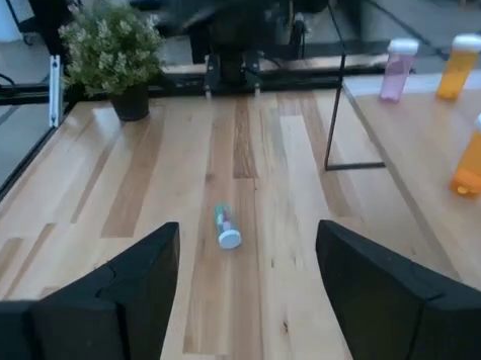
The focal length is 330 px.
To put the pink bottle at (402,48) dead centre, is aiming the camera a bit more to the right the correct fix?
yes

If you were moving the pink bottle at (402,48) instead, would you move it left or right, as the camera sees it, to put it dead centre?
left

